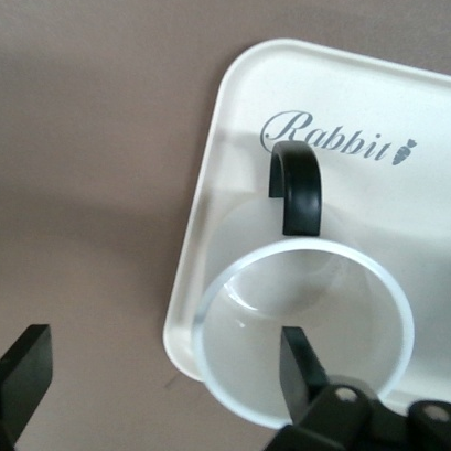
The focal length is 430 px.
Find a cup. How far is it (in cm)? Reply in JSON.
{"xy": [285, 266], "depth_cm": 26.5}
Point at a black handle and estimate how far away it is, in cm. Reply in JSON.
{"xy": [294, 174], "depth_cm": 18.2}
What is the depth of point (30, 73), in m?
0.248
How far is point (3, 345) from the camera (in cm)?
30.1
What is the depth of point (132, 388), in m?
0.304
